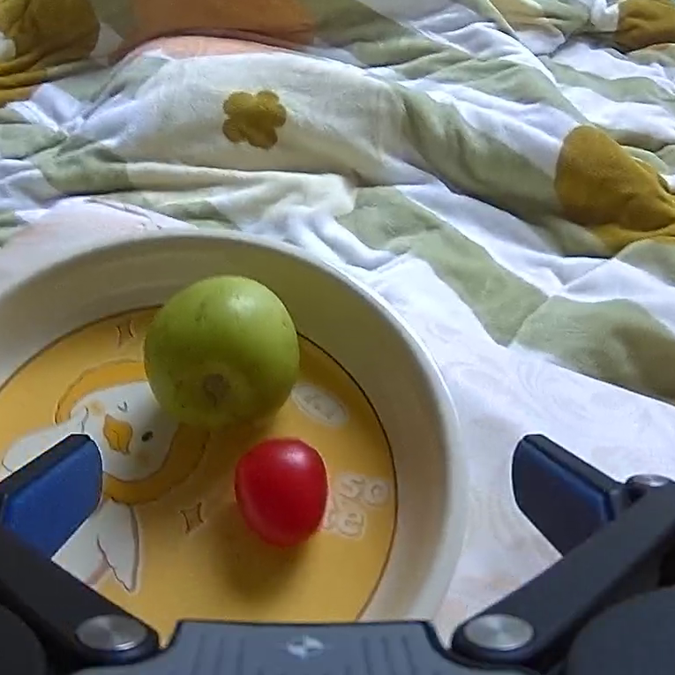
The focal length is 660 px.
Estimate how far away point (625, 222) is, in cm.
52.8
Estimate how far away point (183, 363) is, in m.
0.20
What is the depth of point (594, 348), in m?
0.40
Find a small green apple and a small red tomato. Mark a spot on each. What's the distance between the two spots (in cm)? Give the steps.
Small green apple: pixel (223, 343), depth: about 20.1 cm
Small red tomato: pixel (282, 483), depth: about 19.0 cm
Difference across the image: about 4.5 cm
Depth difference = 20.1 - 19.0 = 1.1 cm
Distance = sqrt(difference across the image^2 + depth difference^2) = sqrt(4.5^2 + 1.1^2) = 4.6 cm
